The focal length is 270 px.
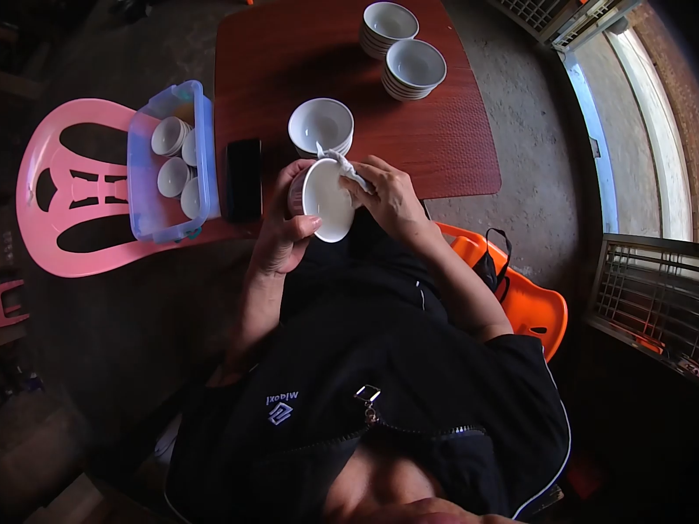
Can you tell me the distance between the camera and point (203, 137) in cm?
41.2

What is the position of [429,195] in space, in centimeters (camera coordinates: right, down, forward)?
(15.6, -12.6, 49.0)

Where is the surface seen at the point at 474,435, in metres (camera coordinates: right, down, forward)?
(0.089, 0.119, 0.142)

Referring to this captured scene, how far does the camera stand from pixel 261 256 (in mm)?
300

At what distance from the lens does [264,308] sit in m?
0.338

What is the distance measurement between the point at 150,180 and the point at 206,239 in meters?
0.209

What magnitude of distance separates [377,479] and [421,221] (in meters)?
0.271

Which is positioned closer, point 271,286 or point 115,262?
point 271,286

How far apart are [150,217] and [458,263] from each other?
628 mm

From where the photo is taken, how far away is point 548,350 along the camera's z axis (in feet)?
1.792

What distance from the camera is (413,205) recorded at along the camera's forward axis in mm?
309

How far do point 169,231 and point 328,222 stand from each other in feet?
1.096

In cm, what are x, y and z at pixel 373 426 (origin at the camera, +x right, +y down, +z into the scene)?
(2.0, 11.7, 16.5)

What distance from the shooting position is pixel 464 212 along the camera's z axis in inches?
39.81

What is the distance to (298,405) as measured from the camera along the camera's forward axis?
20.8 cm

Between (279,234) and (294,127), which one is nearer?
(279,234)

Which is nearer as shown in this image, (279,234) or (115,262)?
(279,234)

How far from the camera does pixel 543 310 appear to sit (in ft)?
1.977

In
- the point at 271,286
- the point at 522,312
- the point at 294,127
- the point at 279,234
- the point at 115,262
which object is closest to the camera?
the point at 279,234

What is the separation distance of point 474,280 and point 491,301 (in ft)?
0.163

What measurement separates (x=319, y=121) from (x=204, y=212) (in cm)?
25.7

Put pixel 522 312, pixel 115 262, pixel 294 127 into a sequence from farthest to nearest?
pixel 522 312, pixel 115 262, pixel 294 127

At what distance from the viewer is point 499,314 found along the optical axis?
360 millimetres
